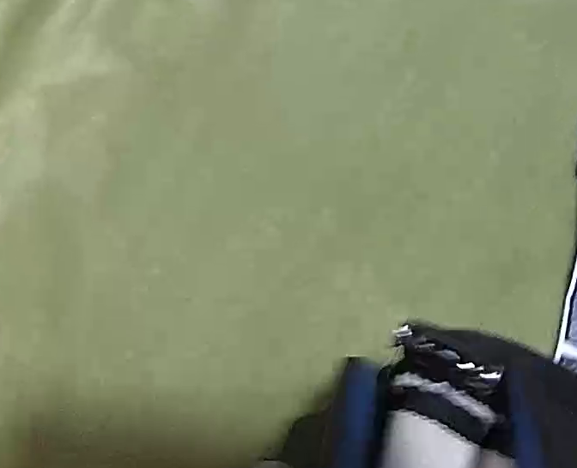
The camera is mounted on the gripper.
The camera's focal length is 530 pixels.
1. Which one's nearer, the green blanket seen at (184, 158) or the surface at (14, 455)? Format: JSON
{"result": "surface at (14, 455)"}
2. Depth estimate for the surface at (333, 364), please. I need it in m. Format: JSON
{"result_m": 0.147}
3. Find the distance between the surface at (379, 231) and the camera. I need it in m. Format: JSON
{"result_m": 0.171}
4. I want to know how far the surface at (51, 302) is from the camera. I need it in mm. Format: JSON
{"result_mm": 158}
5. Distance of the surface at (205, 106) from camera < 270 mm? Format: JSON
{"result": true}
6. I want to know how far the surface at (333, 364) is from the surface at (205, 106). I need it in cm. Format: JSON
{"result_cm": 11.4}
